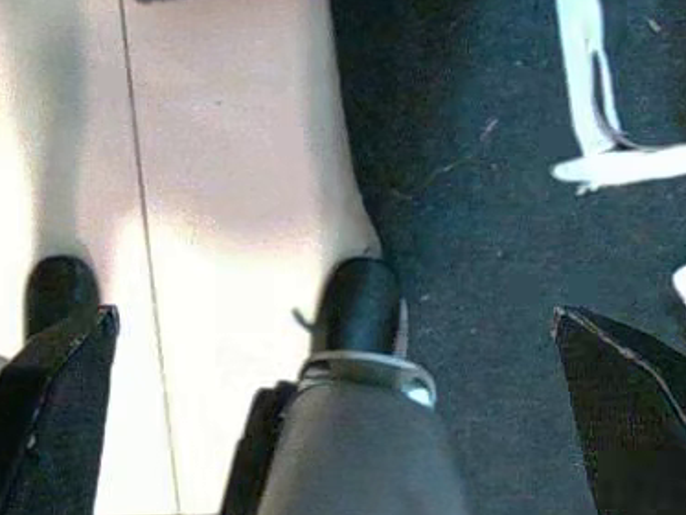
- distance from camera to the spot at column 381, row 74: 0.585 m
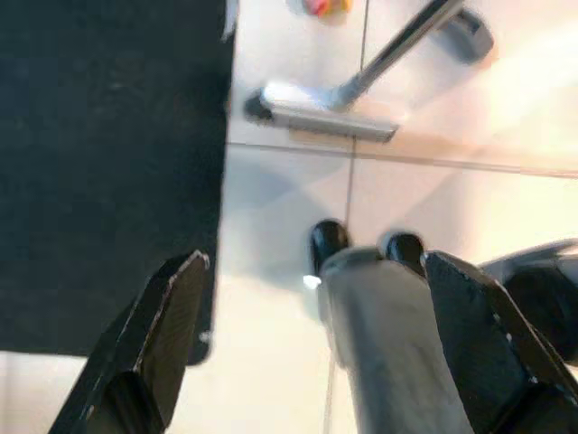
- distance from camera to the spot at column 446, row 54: 0.686 m
